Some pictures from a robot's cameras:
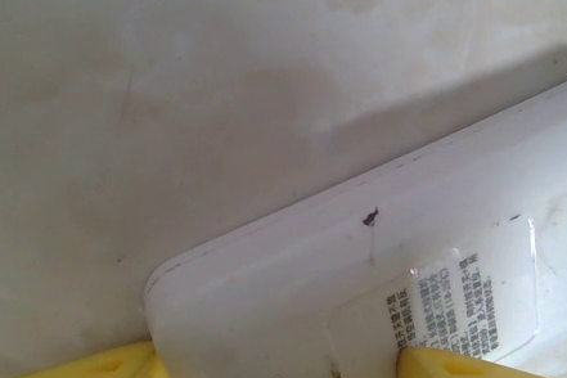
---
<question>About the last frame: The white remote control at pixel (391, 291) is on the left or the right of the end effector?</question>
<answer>Right.</answer>
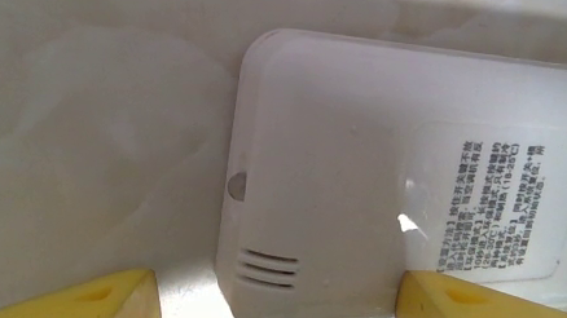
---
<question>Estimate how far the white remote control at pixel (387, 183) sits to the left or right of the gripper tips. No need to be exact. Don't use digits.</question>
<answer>Eighteen millimetres to the right.</answer>
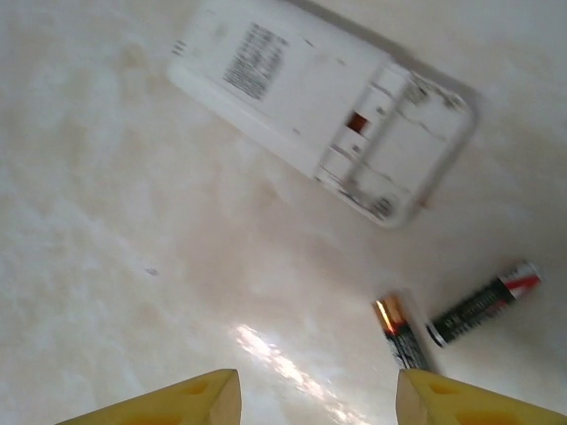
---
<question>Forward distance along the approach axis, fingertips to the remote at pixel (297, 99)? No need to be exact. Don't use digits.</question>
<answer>Eighty-seven millimetres.</answer>
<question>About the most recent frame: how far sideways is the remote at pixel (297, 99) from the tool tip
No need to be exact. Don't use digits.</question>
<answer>Seven millimetres to the left.</answer>
